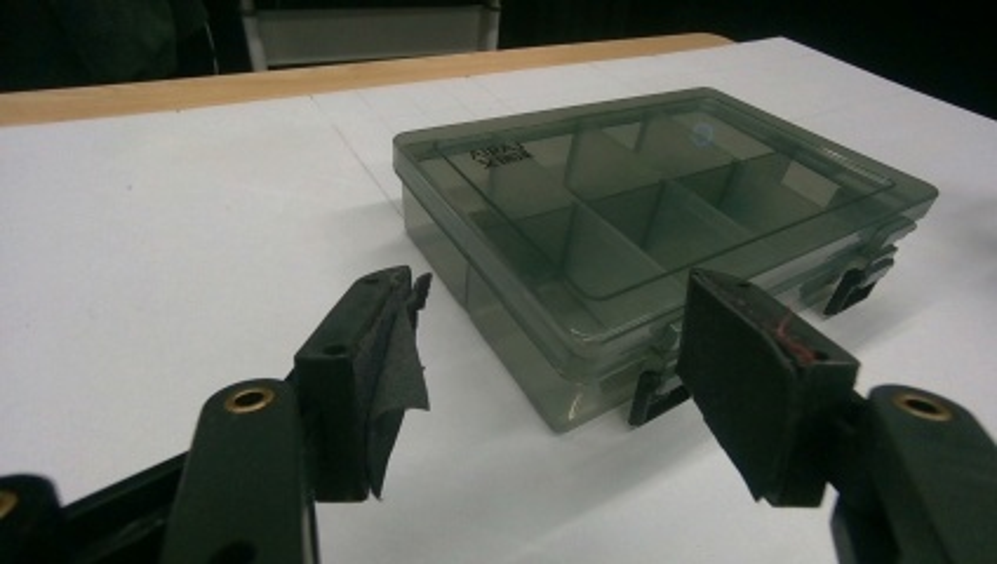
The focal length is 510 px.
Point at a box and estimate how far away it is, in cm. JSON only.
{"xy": [572, 203], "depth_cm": 19.9}
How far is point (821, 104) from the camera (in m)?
0.436
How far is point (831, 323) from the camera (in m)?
0.225
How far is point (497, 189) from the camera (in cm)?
19.3
